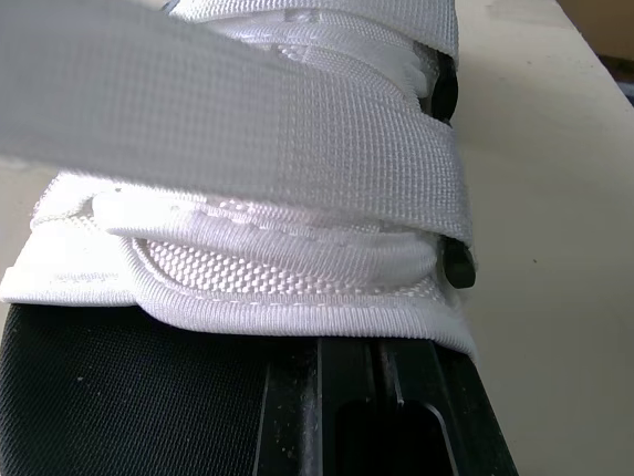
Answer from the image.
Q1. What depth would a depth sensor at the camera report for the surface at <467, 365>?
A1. 2.6 inches.

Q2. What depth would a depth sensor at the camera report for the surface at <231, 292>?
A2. 2.7 inches.

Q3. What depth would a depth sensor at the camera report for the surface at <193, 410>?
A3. 3.0 inches.

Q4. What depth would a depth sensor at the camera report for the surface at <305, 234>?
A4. 2.5 inches.

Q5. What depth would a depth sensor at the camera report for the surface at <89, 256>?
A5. 3.4 inches.

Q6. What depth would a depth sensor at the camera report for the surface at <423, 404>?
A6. 2.3 inches.

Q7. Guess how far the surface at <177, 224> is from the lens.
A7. 2.8 inches.

